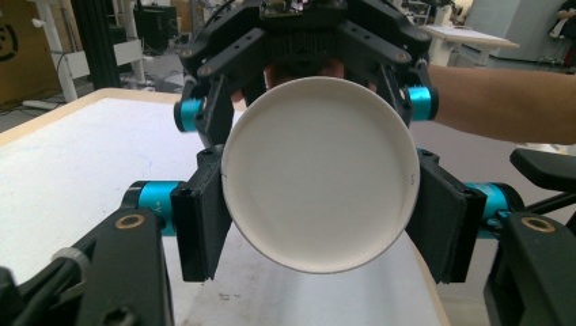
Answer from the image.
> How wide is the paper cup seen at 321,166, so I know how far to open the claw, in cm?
5.4 cm
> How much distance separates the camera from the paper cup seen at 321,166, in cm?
8.4 cm
